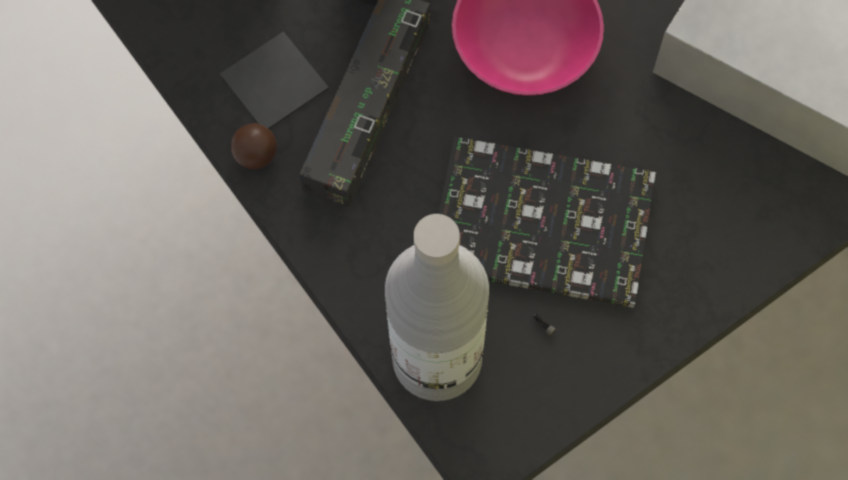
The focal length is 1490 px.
**Depth-wise, the bowl near x=528, y=42 or the bottle near x=437, y=312: which comes first?**
bottle

**Please determine whether the spot at x=799, y=399 is closer to the camera than the book near x=550, y=219. Reply YES or NO.**
NO.

**Under 10 ft from the camera, the spot at x=528, y=287? Reply YES or NO.**
YES.

**The bowl near x=528, y=42 from the bottle near x=437, y=312, distance? Measure in feet.**
1.3

**What's the range from the camera to the box near x=365, y=100? Measure in feet.**
4.3

**Depth reading at the spot at x=514, y=0? Measure in feet.**
4.5

**dist the book near x=550, y=219 to the box near x=365, y=100? Measure in feet.**
0.6

